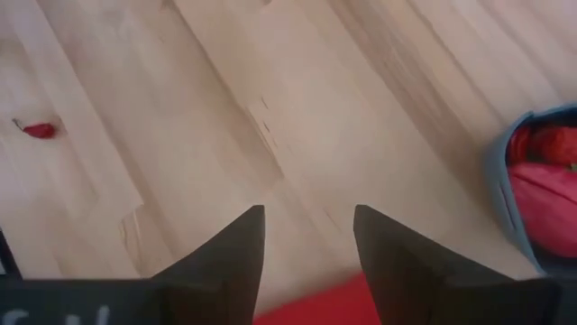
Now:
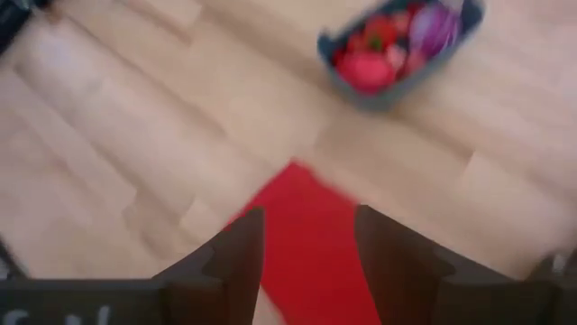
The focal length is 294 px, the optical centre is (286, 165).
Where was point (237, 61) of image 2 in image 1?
[334, 65]
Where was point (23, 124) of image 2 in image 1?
[15, 39]
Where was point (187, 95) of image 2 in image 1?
[240, 90]
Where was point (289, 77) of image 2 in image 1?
[410, 129]
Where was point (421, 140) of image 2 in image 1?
out of view
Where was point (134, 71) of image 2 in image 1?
[173, 17]
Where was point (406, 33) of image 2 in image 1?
out of view
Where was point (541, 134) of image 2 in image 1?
out of view
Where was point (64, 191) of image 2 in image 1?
[55, 160]
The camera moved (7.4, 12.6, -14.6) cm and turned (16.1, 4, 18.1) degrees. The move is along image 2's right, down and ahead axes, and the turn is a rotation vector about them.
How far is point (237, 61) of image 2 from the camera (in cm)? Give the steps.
Same point in image 1: (334, 65)
Lens distortion: small
Without the rotation = (334, 65) rotated by (-16.1, -4, -18.1) degrees = (292, 144)
Disparity in y = 144 - 61 = 83 px
Pixels from centre = 144 - 165 = -21 px
Depth = (focal length × move down - pixels from centre × move ahead) / disparity = (294 × 12.6 - (-21) × (-14.6)) / 83 = (3704.4 - 306.6) / 83 = 3397.8 / 83 = 40.9 cm
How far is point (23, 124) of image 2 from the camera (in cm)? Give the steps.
Same point in image 1: (15, 39)
Lens distortion: small
Without the rotation = (15, 39) rotated by (-16.1, -4, -18.1) degrees = (-28, 215)
Disparity in y = 215 - 124 = 91 px
Pixels from centre = 215 - 165 = 50 px
Depth = (focal length × move down - pixels from centre × move ahead) / disparity = (294 × 12.6 - 50 × (-14.6)) / 91 = (3704.4 - (-730)) / 91 = 4434.4 / 91 = 48.7 cm
